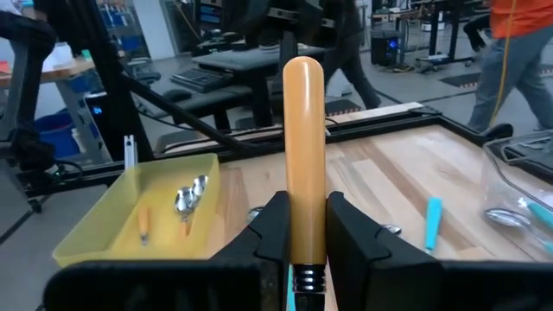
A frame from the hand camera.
**How far does the orange-handled spoon at (303, 155) lie from the point of view of this shot? In millimetres, please. Roughly is fine.**
105 millimeters.

**Can you tell if point (263, 116) is more than 3000 millimeters away from the camera? Answer yes or no.**
No.

**Can you tell how far point (213, 221) is from the camera? In millimetres, please. Roughly is fine.**
485 millimeters.

**Tell me how far into the scene point (315, 44) sits, measured from the camera. In millimetres, please. Roughly is fine.**
364 millimeters.

